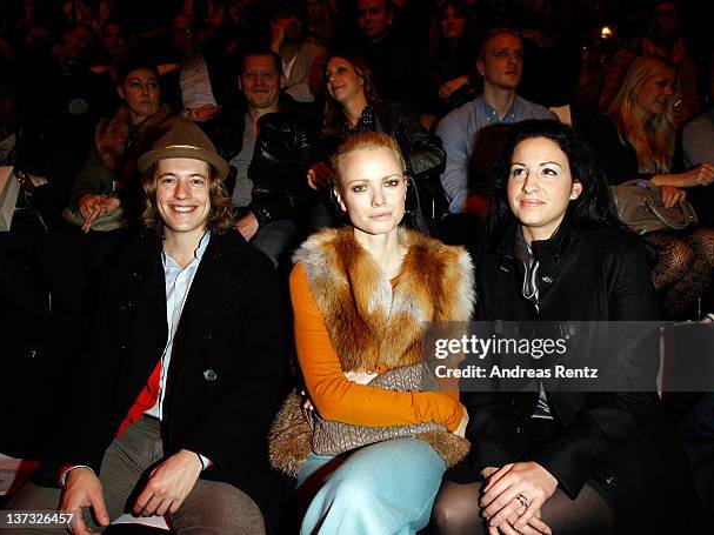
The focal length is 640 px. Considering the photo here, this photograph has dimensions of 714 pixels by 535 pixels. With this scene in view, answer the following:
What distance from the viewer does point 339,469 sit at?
6.38 ft

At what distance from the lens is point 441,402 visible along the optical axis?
2.09 meters

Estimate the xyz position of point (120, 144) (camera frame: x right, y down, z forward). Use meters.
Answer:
(-1.56, -0.82, 4.22)

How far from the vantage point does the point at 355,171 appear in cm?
225

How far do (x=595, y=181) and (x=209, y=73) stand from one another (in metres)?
4.15

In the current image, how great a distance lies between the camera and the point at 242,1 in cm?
670

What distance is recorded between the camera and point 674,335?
260 cm

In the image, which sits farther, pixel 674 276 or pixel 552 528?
pixel 674 276

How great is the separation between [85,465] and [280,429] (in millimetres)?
652

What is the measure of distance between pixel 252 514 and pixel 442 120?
116 inches

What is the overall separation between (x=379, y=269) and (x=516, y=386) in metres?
0.63

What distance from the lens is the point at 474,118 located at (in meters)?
4.15

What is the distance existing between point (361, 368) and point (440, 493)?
475 mm

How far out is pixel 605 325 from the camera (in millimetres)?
2171

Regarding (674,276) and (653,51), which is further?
(653,51)

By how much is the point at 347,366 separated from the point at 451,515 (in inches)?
22.8

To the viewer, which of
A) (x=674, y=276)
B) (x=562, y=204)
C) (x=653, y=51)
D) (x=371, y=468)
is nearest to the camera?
(x=371, y=468)

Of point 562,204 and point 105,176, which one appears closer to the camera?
point 562,204

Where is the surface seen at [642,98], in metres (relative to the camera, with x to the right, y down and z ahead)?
(1.78, -1.05, 3.97)

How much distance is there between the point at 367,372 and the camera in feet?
7.20

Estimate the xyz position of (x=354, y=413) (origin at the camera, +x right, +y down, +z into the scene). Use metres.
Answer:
(-0.01, 0.47, 2.06)

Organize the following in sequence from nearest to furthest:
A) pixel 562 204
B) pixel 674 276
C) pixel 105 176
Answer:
1. pixel 562 204
2. pixel 674 276
3. pixel 105 176

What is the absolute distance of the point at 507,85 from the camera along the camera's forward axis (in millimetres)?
4130
